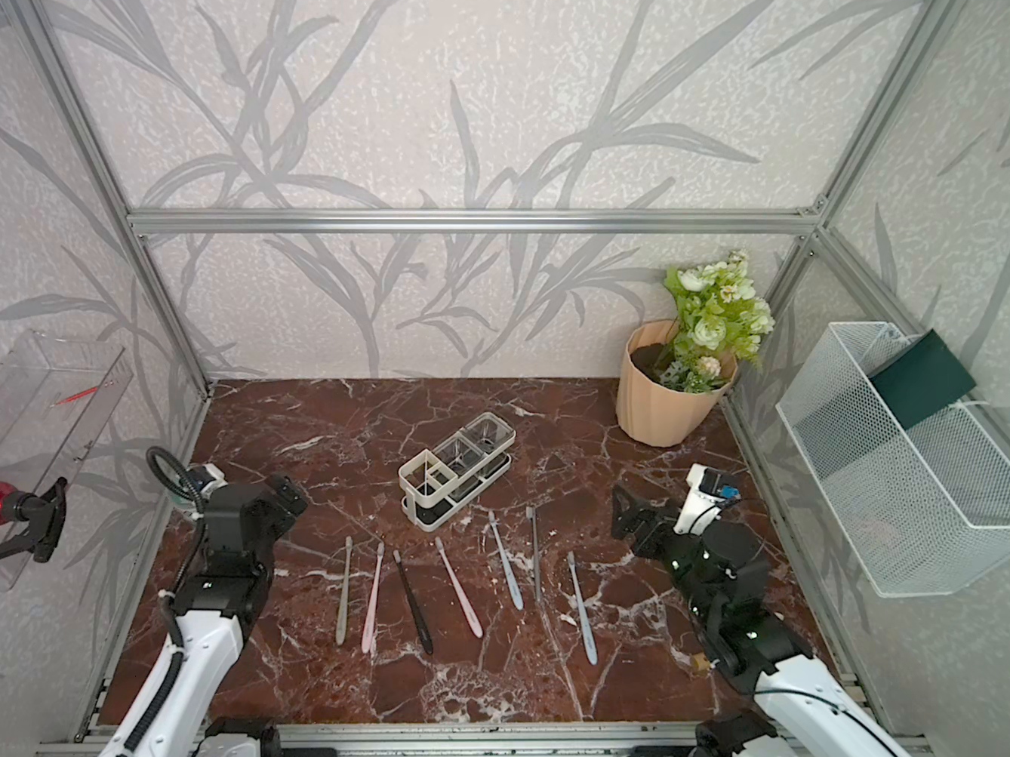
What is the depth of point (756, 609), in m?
0.62
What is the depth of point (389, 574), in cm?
94.4
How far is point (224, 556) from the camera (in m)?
0.62
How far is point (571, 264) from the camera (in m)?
1.06
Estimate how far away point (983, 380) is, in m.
0.69
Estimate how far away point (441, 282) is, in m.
1.08
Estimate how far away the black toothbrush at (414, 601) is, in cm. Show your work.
True size: about 18.1 cm
Endpoints: (395, 549), (432, 653)
Apparent size = sqrt((432 - 395)^2 + (653 - 549)^2) = 110 px
Focal length: about 560 px
Distance from the camera = focal length * true size / apparent size = 560 * 18.1 / 110 = 92.1 cm
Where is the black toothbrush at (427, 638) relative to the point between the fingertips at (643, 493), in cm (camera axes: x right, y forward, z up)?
-31.3, 7.1, -23.6
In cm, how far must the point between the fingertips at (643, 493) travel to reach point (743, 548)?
21.6
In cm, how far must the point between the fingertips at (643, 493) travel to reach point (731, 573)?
22.6
